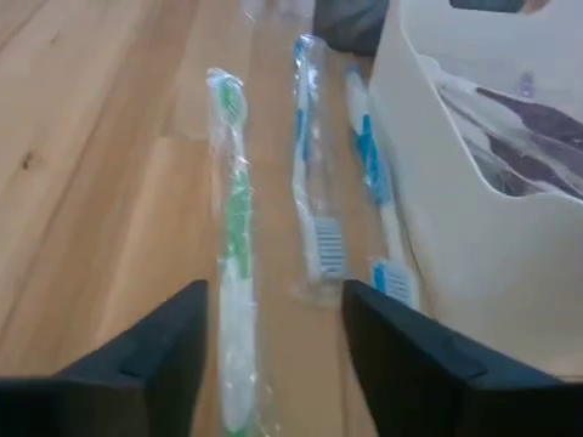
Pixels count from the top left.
Before grasping the green-and-white wrapped toothbrush seen at (233,243), should you move the gripper right? (yes/no) No
At what distance from the camera does the white tray seen at (513,219) appear? In cm, please. 11.3 centimeters
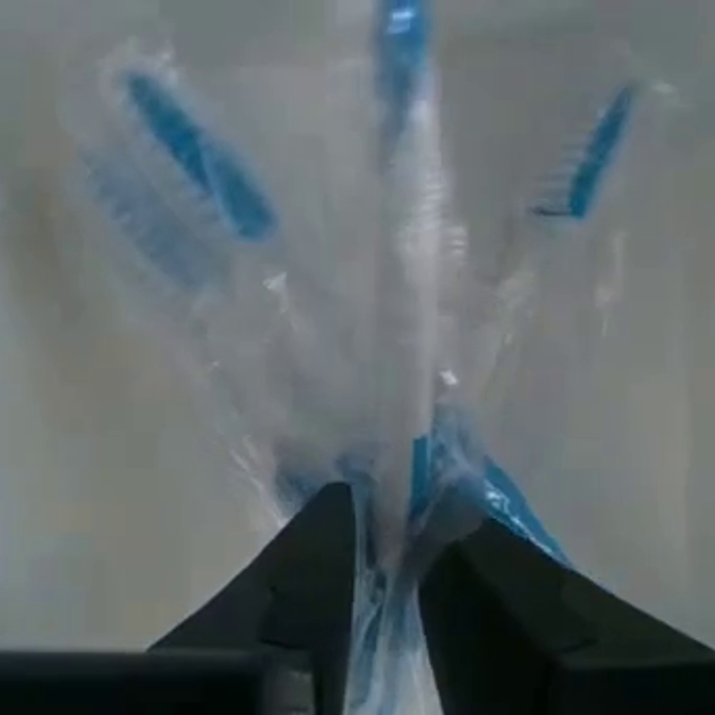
At what distance from the camera does the wrapped blue-bristled toothbrush seen at (394,452) appear? In cm, please. 11.5 centimeters
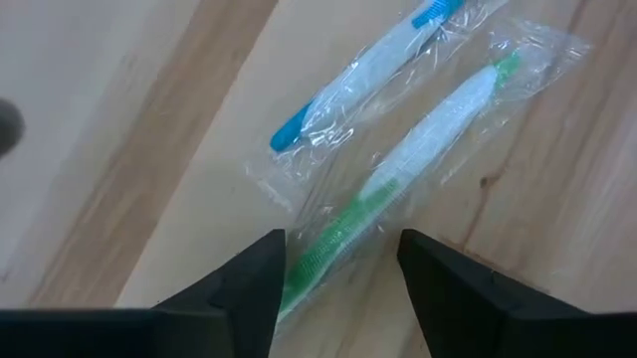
At what distance from the camera does the blue-and-white wrapped toothbrush seen at (359,74) appear? In cm, please. 10.2 centimeters
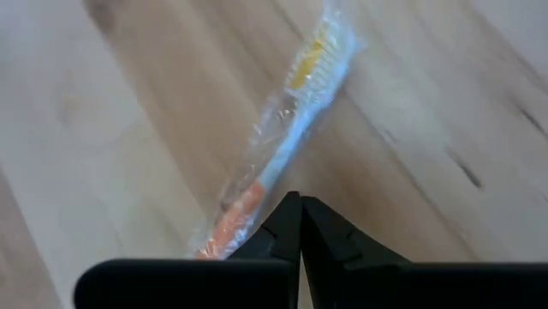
At what distance from the camera does the toothbrush seen at (278,150) appear? In cm, please. 11.0 centimeters
